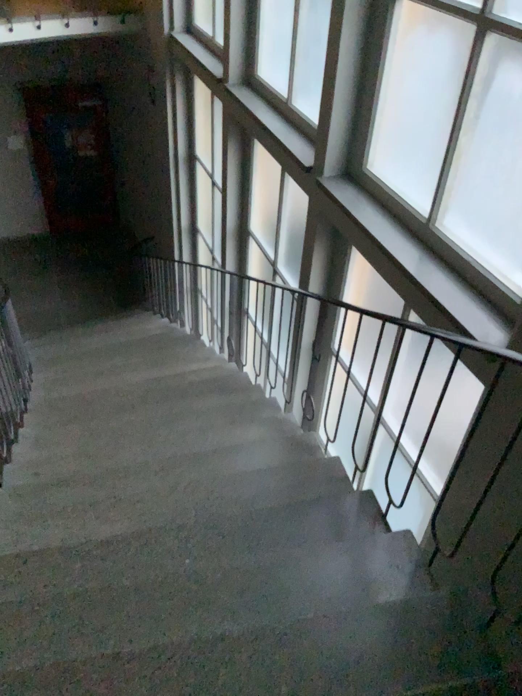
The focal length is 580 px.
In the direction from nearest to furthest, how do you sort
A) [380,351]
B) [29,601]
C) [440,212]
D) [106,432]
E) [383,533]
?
[29,601] < [383,533] < [440,212] < [380,351] < [106,432]

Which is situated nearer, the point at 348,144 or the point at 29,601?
the point at 29,601

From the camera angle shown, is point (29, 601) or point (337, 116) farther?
point (337, 116)

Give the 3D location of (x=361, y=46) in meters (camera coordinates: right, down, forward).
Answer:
(0.49, -1.41, 2.79)

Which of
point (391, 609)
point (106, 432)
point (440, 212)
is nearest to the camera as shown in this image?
point (391, 609)

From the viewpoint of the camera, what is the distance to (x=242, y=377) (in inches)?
175

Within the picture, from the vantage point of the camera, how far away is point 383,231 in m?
2.71

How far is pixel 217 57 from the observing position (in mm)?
4492

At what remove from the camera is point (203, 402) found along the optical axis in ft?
12.8

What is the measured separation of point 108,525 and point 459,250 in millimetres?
1833

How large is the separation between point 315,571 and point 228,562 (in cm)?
30

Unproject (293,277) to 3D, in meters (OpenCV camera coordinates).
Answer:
(0.21, -0.40, 3.67)

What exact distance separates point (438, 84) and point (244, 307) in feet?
8.62

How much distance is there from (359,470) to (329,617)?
3.28ft

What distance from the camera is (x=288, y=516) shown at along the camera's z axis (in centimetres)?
233

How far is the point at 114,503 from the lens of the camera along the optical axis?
2549 millimetres

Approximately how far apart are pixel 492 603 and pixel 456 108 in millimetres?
1824

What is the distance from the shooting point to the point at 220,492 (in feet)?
8.43

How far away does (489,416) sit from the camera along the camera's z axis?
2.16 meters

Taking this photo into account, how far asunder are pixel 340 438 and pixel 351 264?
1.18 m

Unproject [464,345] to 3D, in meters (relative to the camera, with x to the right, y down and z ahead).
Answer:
(0.74, 0.02, 2.09)

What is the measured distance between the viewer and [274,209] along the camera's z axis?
419cm

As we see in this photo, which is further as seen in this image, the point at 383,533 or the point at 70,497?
the point at 70,497
